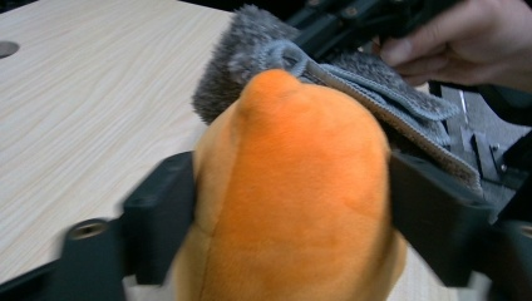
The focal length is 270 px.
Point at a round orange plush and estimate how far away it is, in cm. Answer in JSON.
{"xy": [294, 238], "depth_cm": 7.2}
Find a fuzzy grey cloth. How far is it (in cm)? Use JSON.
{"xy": [255, 49], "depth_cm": 12.9}
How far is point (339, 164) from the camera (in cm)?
8.0
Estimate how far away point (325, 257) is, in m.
0.071
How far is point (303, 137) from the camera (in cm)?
8.0
